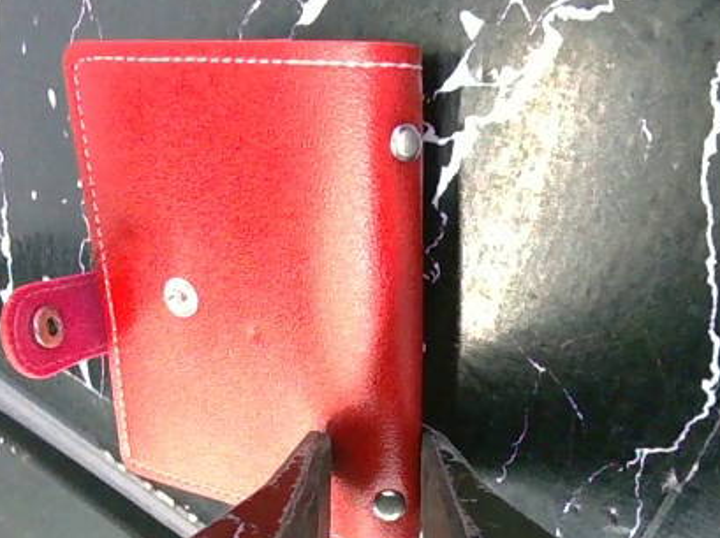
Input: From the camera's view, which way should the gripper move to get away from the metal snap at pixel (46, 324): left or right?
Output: Right
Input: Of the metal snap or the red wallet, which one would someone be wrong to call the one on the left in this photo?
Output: The red wallet
